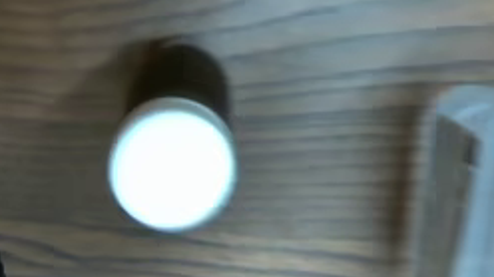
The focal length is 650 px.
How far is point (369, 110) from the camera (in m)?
0.276
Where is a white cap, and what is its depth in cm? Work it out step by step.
Location: (174, 162)
Edge pixels: (173, 98), (173, 230)
Apparent span = 230 − 98 = 132 px
True span ≈ 3.1 cm
Distance from the camera = focal length × true span / apparent span = 650 × 3.1 / 132 = 15.3 cm
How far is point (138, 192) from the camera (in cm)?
15.2
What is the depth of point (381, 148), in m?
0.278
